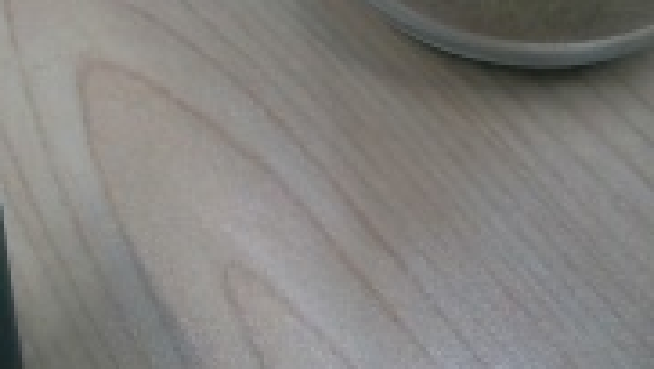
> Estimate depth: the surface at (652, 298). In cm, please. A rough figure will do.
About 11 centimeters
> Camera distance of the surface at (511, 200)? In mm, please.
About 121 millimeters
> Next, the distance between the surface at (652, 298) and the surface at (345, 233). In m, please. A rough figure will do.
About 0.05 meters
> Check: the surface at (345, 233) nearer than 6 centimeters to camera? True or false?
False
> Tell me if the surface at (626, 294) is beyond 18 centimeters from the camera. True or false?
False
